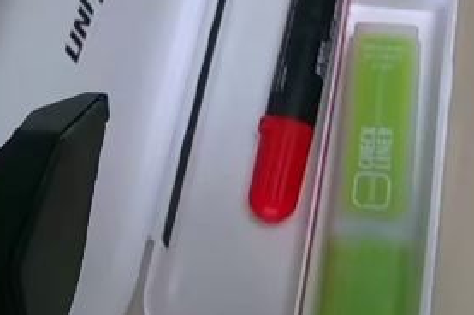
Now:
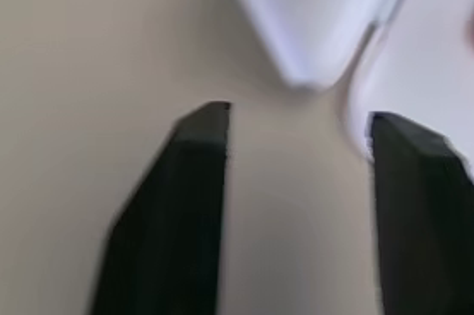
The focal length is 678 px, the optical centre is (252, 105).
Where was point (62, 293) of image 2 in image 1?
out of view
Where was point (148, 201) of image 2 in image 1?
on the gripper
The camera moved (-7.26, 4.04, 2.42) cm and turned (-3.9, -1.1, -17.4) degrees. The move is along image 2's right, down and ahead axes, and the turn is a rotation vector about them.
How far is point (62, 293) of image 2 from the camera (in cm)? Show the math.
Match in image 1: out of view, so can't triangulate
Depth ≈ 18.4 cm
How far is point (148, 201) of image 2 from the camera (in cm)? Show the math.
Match in image 1: it moves with the camera, so can't triangulate
Depth ≈ 9.4 cm
